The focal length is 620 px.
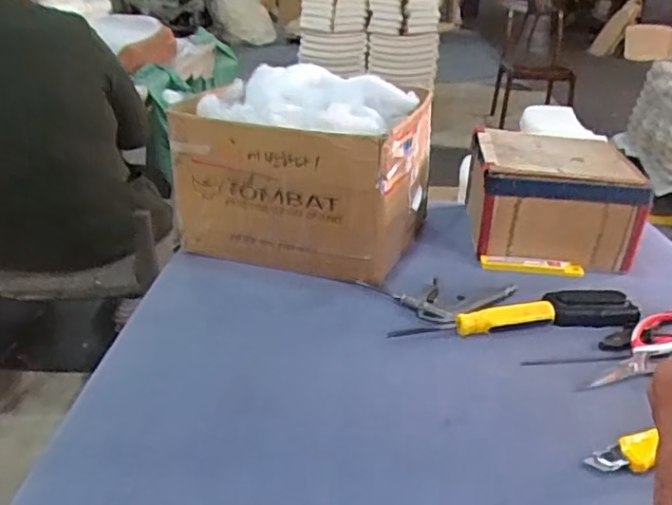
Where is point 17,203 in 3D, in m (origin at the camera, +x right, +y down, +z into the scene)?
(-0.691, -0.106, 1.338)

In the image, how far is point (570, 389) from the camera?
0.616m

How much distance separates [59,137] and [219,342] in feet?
2.824

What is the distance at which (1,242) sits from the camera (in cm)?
140.5

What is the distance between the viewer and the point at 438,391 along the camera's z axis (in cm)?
60.9

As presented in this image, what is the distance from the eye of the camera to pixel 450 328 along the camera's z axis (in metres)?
0.695

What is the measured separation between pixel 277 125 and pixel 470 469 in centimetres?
42.9

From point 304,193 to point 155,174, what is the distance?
1.161 meters

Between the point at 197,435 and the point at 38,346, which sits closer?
the point at 197,435

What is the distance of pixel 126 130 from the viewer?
157.9 cm

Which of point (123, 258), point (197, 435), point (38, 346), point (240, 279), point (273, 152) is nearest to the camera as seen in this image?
point (197, 435)

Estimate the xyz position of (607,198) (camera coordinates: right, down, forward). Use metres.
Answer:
(0.352, -0.069, 0.799)

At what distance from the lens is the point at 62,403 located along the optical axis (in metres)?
1.804

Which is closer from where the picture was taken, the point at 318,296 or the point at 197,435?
the point at 197,435

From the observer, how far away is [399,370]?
0.637m

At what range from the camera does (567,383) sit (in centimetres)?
62.3

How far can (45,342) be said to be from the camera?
2.035m

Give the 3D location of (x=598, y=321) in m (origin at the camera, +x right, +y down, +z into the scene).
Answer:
(0.304, 0.080, 0.713)

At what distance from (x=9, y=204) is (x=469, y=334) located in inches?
43.11

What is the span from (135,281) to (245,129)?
35.43 inches

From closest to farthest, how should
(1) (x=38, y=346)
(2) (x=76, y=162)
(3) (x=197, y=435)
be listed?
(3) (x=197, y=435) < (2) (x=76, y=162) < (1) (x=38, y=346)

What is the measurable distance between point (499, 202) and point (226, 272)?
1.232 feet

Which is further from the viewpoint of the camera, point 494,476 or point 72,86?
point 72,86
